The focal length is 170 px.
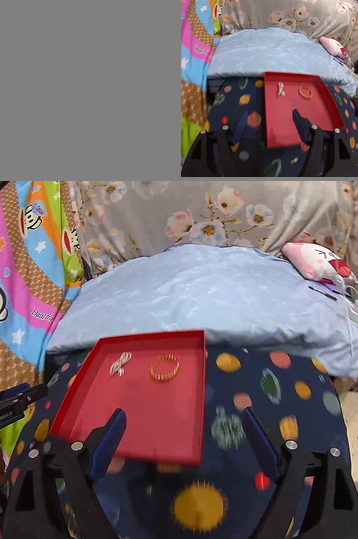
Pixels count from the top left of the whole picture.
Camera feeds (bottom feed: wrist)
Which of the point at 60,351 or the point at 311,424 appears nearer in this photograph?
the point at 311,424

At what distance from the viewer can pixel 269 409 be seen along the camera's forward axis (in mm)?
236

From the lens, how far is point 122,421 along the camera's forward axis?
10.5 centimetres

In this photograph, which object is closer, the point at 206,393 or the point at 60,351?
the point at 206,393

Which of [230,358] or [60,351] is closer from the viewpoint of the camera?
[230,358]

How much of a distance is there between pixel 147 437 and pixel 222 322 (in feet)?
0.902

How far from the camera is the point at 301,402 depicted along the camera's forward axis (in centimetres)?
23.1

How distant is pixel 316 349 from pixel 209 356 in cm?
27.5

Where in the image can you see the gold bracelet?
(164, 369)

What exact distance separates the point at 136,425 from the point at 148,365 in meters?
0.132

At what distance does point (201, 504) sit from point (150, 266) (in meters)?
0.963

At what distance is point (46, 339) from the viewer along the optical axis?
17.33 inches

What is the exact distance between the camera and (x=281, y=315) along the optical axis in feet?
1.178

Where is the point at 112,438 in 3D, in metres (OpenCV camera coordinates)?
(-0.040, 0.046, 0.088)

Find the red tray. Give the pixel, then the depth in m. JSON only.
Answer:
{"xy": [155, 429], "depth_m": 0.244}

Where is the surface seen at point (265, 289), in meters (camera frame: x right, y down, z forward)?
(0.284, -0.238, 0.483)

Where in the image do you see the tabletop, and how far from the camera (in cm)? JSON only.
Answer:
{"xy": [280, 379], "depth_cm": 27.3}

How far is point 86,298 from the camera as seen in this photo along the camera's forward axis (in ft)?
2.057

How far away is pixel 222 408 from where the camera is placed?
25.2 cm

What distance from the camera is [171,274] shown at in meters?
0.649
